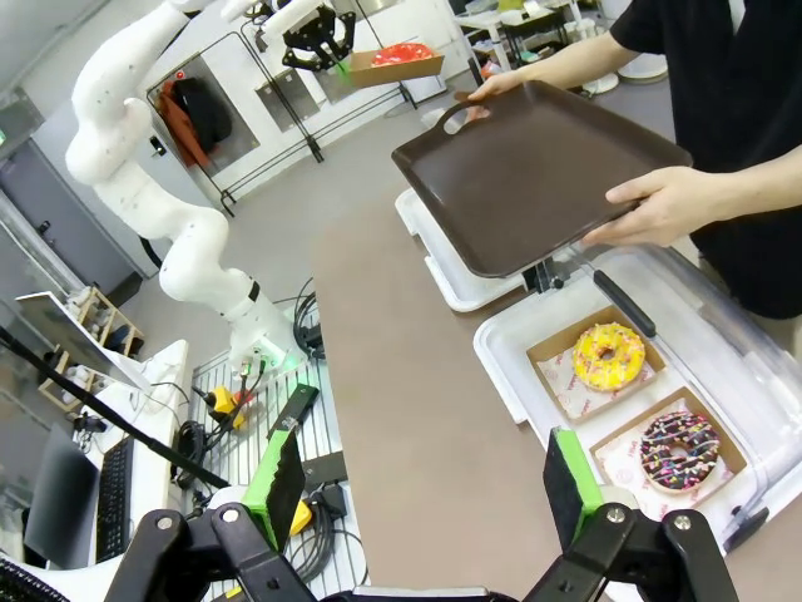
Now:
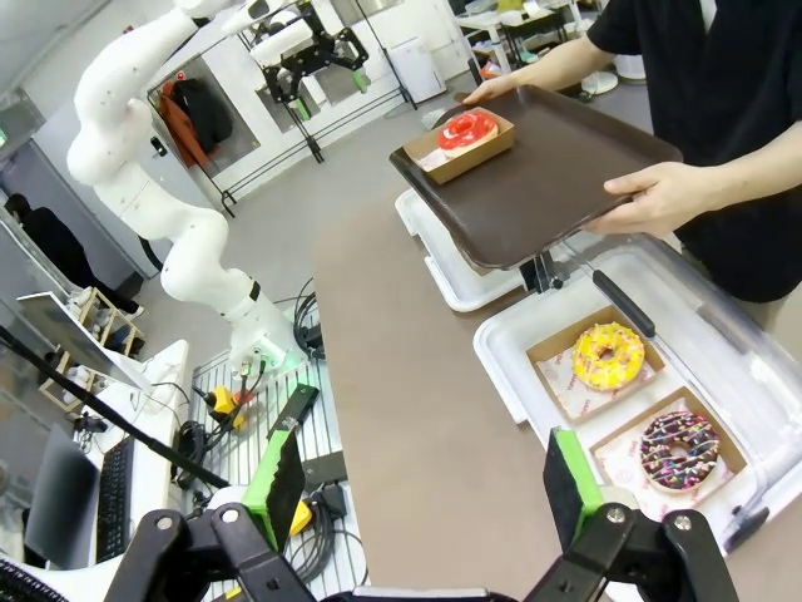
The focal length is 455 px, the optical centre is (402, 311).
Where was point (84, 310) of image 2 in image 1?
[83, 310]
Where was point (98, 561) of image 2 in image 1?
[98, 561]
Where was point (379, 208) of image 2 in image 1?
[378, 208]
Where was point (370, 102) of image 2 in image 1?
[370, 101]
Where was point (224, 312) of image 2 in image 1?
[224, 312]
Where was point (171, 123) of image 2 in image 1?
[170, 122]
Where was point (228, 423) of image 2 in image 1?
[228, 423]
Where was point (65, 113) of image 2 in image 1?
[64, 112]
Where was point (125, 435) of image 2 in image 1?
[125, 435]
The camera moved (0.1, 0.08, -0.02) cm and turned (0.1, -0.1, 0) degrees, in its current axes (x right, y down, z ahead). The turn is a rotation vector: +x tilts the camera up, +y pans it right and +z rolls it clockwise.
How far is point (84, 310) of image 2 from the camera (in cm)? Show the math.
Match in image 1: (83, 310)
Lens distortion: too large to triangulate
Estimated depth ≈ 259.3 cm
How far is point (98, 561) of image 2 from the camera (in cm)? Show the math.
Match in image 1: (98, 561)
Lens distortion: too large to triangulate
Estimated depth ≈ 78.0 cm
